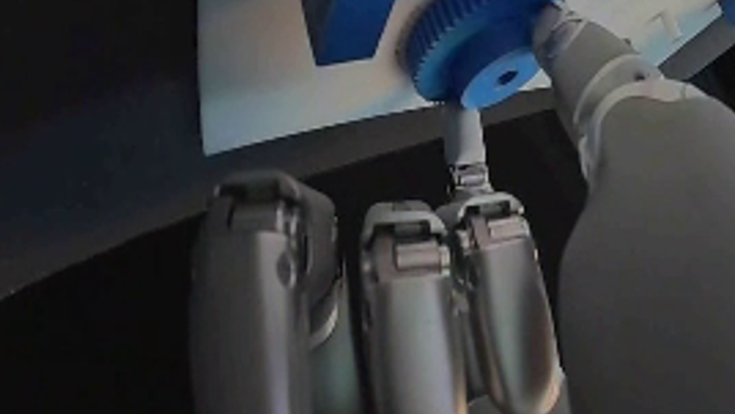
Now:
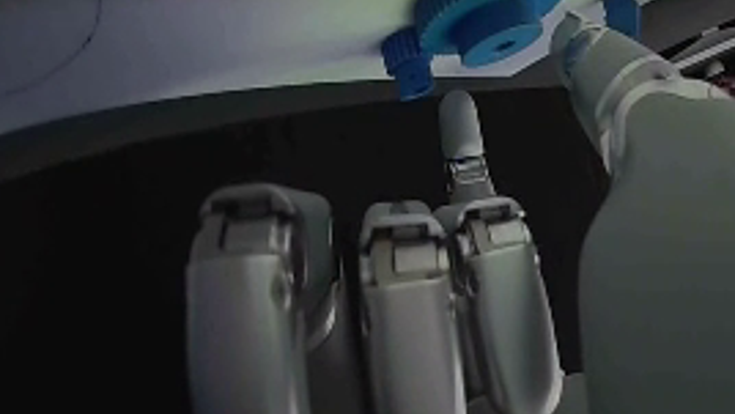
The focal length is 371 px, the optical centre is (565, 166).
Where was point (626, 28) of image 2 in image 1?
out of view
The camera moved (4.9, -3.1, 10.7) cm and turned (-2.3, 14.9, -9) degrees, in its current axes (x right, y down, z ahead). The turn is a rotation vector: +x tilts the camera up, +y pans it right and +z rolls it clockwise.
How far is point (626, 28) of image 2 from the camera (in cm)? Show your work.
Match in image 1: out of view, so can't triangulate
Depth: about 20.7 cm
